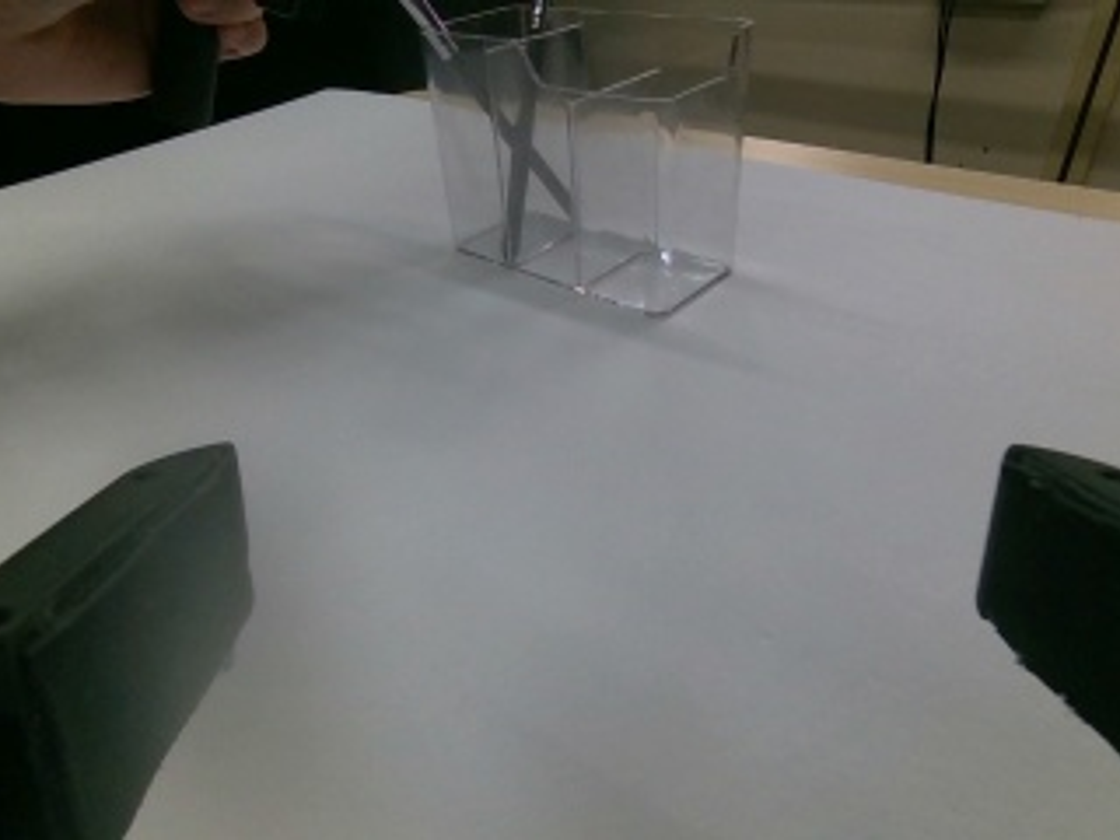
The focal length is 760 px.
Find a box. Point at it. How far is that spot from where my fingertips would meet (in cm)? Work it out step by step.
Where the fingertips would meet: at (605, 462), depth: about 11.2 cm
Box: at (593, 159), depth: about 28.5 cm
Ahead = object depth - fingertip depth = 28.5 - 11.2 = 17.3 cm
Right of the fingertips: about 0.9 cm
Down from the fingertips: about -10.4 cm
Straight-line distance = sqrt(ahead^2 + right^2 + down^2) = sqrt(17.3^2 + 0.9^2 + (-10.4)^2) = 20.2 cm
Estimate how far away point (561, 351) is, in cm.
29.2
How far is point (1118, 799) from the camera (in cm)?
14.4
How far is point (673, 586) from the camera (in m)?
0.196
